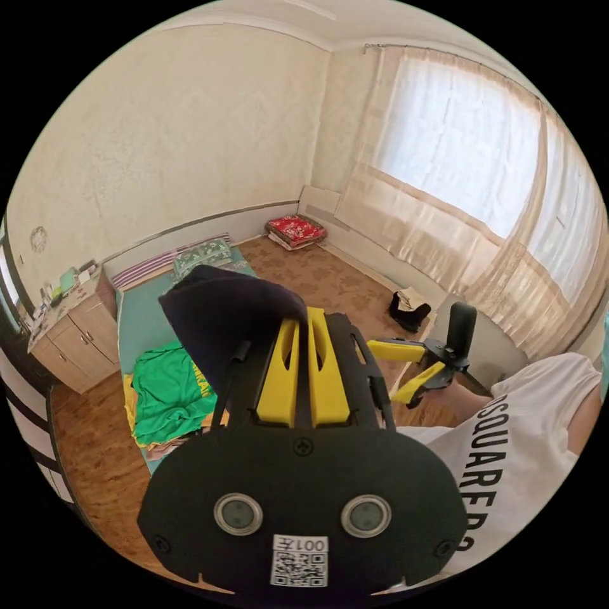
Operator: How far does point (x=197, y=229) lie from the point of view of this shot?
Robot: 196.1 cm
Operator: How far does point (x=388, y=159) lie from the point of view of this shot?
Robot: 149.9 cm
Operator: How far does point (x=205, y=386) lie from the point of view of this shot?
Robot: 94.3 cm
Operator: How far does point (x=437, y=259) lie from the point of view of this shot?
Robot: 163.2 cm
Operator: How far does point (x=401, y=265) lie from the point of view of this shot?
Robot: 201.2 cm
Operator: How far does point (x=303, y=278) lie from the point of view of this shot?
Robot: 199.2 cm
